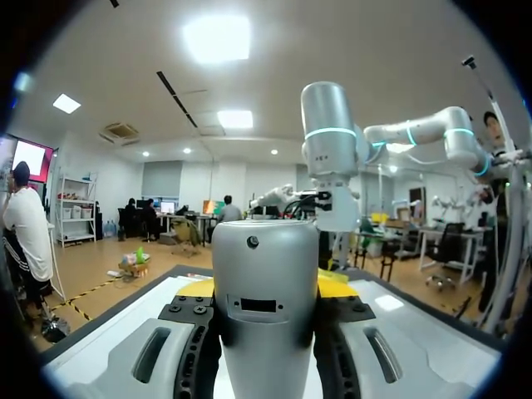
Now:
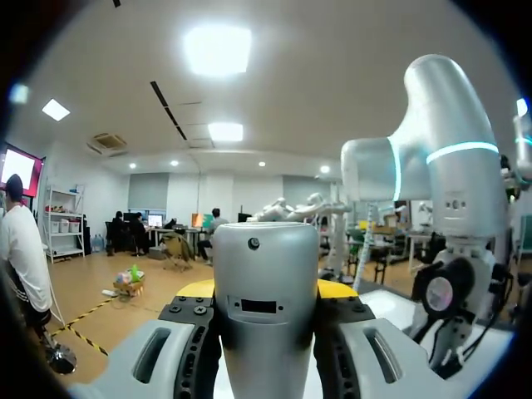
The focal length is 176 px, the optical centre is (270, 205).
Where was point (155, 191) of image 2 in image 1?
[168, 179]
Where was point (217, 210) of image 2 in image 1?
[229, 197]
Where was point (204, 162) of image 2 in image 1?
[217, 150]
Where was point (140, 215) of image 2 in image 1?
[151, 202]
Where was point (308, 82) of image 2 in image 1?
[313, 67]
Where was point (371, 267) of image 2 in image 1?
[379, 260]
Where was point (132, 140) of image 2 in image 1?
[144, 129]
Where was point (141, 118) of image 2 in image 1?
[151, 107]
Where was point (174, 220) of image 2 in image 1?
[186, 207]
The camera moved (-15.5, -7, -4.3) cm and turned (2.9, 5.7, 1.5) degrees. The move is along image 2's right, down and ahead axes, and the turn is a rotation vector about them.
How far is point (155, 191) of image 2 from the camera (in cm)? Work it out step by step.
Same point in image 1: (168, 179)
Lens distortion: too large to triangulate
Depth by eye ~ 437.5 cm
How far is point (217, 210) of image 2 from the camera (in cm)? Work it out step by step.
Same point in image 1: (229, 197)
Lens distortion: small
With the camera's turn undone = (229, 197) rotated by (-2.9, -5.7, -1.5) degrees = (210, 207)
Disparity in x = 210 - 217 = -7 px, too small to triangulate
Depth by eye ~ 391.2 cm
